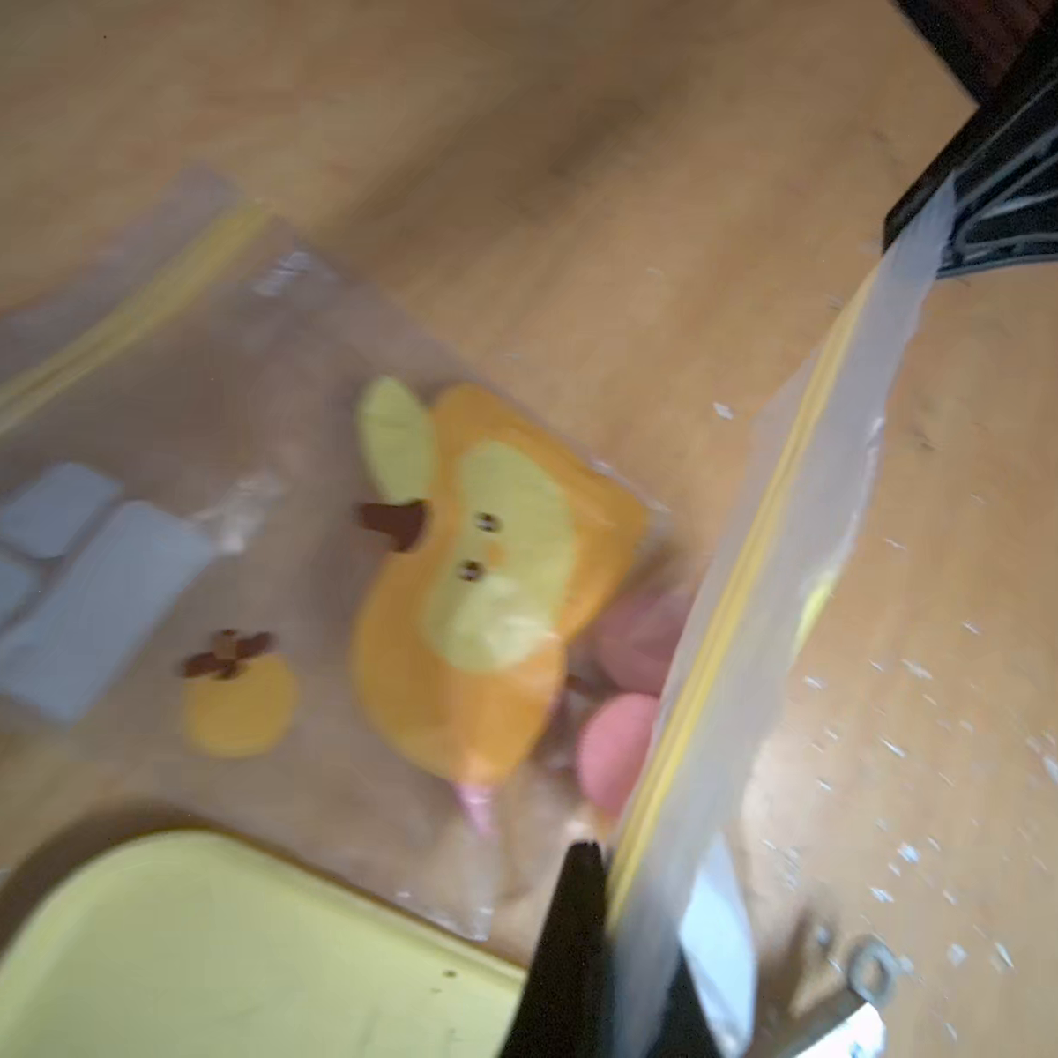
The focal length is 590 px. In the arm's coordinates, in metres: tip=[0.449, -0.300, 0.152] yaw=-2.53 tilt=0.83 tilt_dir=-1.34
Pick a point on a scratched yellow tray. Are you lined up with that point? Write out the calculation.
Scratched yellow tray: pixel (190, 949)
Going straight down, the gripper lands at: (478, 801)
Gap right in the image ≈ -0.077 m
Gap up in the image ≈ -0.039 m
Image right, in the arm's axes = (cos(yaw), sin(yaw)) = (cos(-2.53), sin(-2.53)) = (-0.819, -0.574)
Image up, in the arm's axes = (-sin(yaw), cos(yaw)) = (0.574, -0.819)
Move = gap right × image right + gap up × image up = -0.077 × (-0.819, -0.574) + (-0.039) × (0.574, -0.819) = (0.041, 0.076) m
New position = tip + move = (0.449, -0.300) + (0.041, 0.076) = (0.490, -0.224) m
Distance to move = √(0.041² + 0.076²) = 0.086 m
Lined up (within 0.02 m)? 0.086 ≥ 0.02, so no
